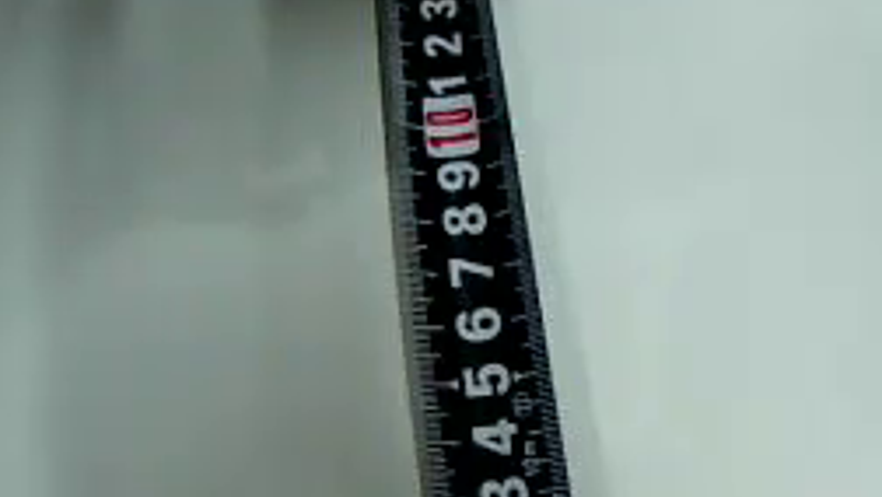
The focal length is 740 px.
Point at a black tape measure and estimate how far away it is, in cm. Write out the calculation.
Pixel: (491, 432)
Opposite edges: (404, 331), (538, 309)
Apparent size = sqrt((538 - 404)**2 + (331 - 309)**2) = 136 px
Real size ~ 2.3 cm
Depth = focal length * real size / apparent size = 740 * 2.3 / 136 = 12.5 cm
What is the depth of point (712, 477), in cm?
13.3
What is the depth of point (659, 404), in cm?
13.8
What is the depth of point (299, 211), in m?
0.15
